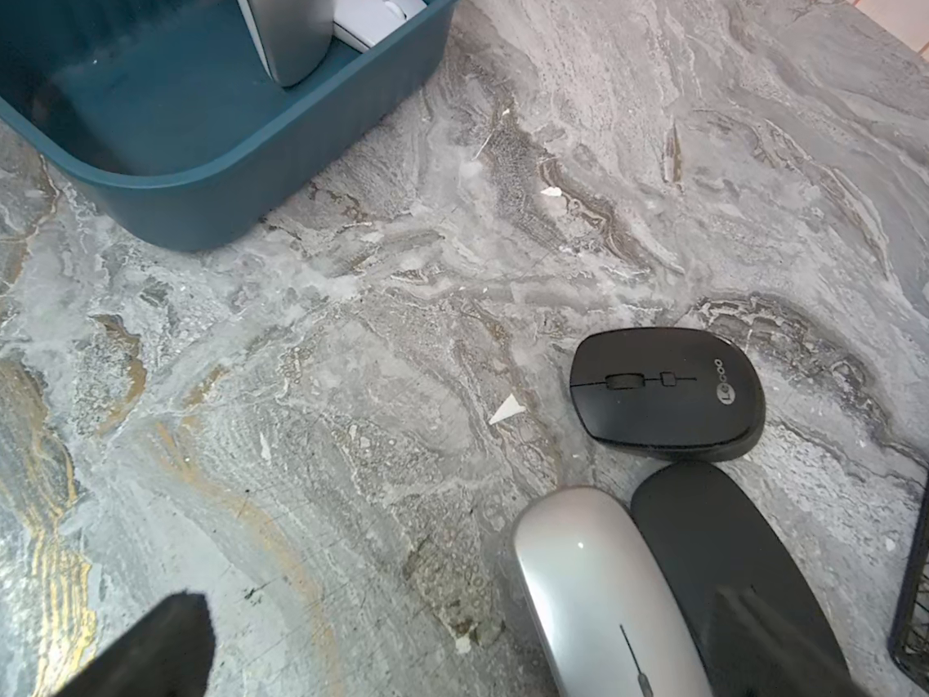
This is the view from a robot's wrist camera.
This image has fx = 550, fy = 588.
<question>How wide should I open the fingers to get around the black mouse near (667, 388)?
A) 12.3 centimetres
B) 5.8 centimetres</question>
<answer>B</answer>
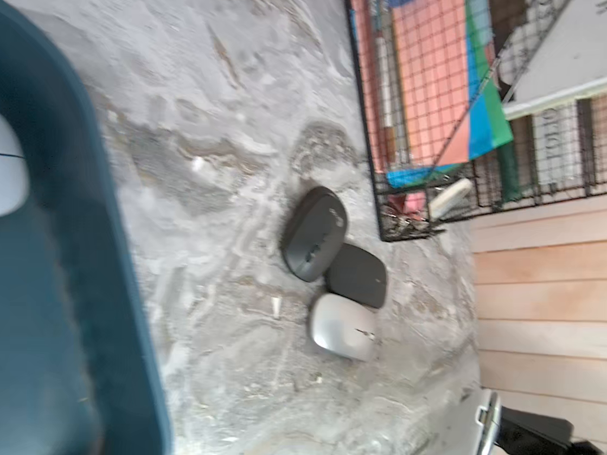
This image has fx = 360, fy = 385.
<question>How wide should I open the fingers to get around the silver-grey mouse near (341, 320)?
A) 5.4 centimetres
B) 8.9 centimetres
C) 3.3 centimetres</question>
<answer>A</answer>
